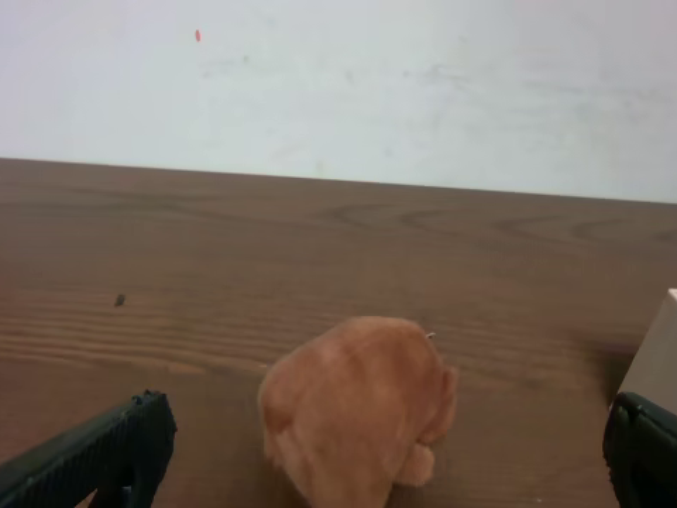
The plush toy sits 12.3 cm from the gripper's fingertips.
